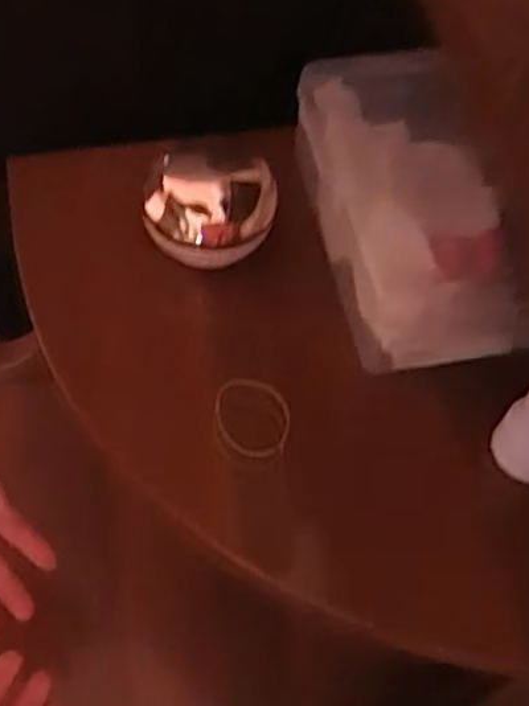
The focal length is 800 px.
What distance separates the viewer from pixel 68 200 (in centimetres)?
47.2

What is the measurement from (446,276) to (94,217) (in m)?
0.21

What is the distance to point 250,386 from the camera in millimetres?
423

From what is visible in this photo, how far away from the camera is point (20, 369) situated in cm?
65.2

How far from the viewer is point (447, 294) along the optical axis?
40.3 cm

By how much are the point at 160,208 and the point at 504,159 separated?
0.18 metres

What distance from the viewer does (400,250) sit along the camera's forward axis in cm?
39.9

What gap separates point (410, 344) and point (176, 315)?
15.8 centimetres

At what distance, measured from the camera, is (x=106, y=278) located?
488mm

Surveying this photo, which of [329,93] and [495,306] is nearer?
[495,306]

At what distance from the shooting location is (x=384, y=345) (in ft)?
1.33

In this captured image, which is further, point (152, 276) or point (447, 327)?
point (152, 276)

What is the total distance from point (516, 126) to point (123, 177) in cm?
22.4

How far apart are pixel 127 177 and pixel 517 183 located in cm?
22.1

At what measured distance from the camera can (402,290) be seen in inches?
15.74

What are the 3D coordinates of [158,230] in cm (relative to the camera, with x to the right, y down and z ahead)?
(-5.8, -6.6, 42.6)

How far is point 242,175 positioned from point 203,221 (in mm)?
34

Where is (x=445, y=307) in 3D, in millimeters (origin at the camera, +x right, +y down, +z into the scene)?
(90, -23, 404)

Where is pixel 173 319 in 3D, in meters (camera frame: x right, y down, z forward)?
(-0.057, -0.021, 0.497)

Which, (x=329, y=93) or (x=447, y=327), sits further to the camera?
(x=329, y=93)

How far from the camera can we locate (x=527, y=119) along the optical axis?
1.224 feet
